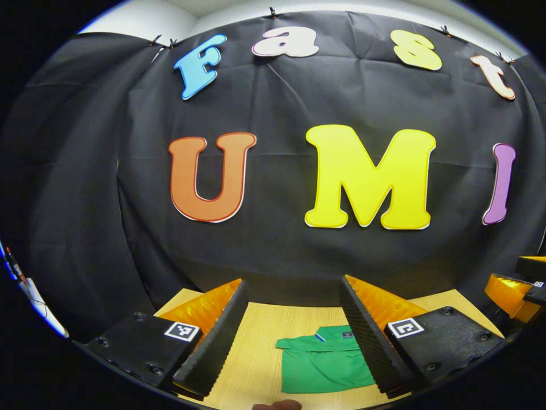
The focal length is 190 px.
**Question:** The spot at pixel (193,191) vs the spot at pixel (164,283): is the first one nearer the camera?
**Answer:** Yes.

**Question:** Find the distance between the spot at pixel (343,262) and the camera. Give it in metres. Roughly is fine. Tell me briefly.
**Answer:** That's 0.37 m.

**Question:** Farther one, the spot at pixel (396,184) or the spot at pixel (191,225)? Tell me briefly.
**Answer:** The spot at pixel (191,225), it's more distant.

**Question:** hey which is further back, the spot at pixel (179,317) or the spot at pixel (287,178)
Tell me briefly.
**Answer:** The spot at pixel (287,178), by depth.

**Question:** If I drew a straight line from the spot at pixel (343,262) to the spot at pixel (164,283), how long would it be in metres? Roughly is fine. Tell me briefly.
**Answer:** Roughly 0.57 m.

**Question:** I'm wondering how far the spot at pixel (396,184) is from the spot at pixel (193,191). Give it in metres. Roughly is fine. Tell me briefly.
**Answer:** Roughly 0.46 m in a straight line.

**Question:** Measure how far the spot at pixel (191,225) and the spot at pixel (179,317) are from each other. Give it in metres. Roughly is fine. Tell me briefly.
**Answer:** Close to 0.38 m.

